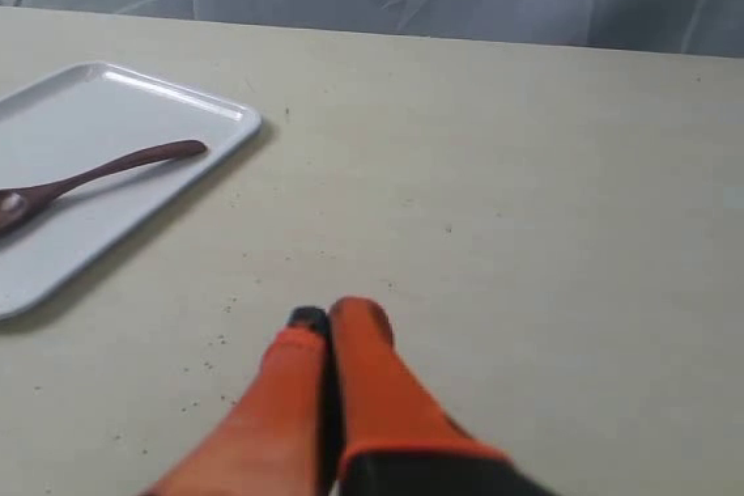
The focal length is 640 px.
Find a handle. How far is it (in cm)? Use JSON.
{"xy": [185, 148], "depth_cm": 46.2}
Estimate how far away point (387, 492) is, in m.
0.06
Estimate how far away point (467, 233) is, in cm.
40.8
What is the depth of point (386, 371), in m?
0.09
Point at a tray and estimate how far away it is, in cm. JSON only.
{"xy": [94, 113], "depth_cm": 51.0}
